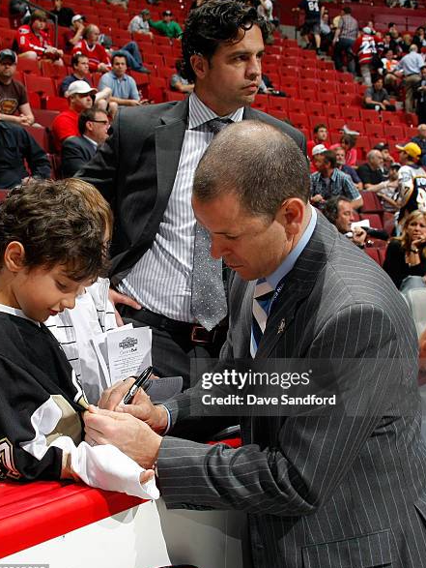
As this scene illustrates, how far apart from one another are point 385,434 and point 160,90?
839 centimetres

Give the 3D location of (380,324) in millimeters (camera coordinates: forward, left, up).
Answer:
(1132, -275, -67)

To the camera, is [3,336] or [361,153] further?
[361,153]

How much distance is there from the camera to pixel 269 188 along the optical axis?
1177 millimetres

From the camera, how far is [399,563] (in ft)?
3.84

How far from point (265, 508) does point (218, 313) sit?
0.78m

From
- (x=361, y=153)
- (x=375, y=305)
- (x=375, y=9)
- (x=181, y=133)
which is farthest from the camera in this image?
(x=375, y=9)

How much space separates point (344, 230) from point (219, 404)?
3.90m

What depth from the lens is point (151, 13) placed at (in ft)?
41.2

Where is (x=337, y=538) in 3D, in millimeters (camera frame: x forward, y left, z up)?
(1184, -214, -437)

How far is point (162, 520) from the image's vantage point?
1226 millimetres

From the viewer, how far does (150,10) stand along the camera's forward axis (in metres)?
12.6

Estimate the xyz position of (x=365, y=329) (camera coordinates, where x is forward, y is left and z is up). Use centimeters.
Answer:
(113, -25, -7)

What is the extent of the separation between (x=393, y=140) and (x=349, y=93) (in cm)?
170

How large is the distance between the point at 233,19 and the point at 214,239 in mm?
861

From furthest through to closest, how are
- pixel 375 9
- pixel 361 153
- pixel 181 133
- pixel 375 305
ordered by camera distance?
pixel 375 9 > pixel 361 153 > pixel 181 133 > pixel 375 305

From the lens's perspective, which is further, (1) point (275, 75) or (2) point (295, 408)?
(1) point (275, 75)

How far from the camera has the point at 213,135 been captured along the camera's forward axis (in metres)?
2.00

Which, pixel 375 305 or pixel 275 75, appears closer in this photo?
pixel 375 305

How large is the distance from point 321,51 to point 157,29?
4.74m

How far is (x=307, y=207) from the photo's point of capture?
1257 millimetres

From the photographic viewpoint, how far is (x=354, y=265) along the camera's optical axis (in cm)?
124

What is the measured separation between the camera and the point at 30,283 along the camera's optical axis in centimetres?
130
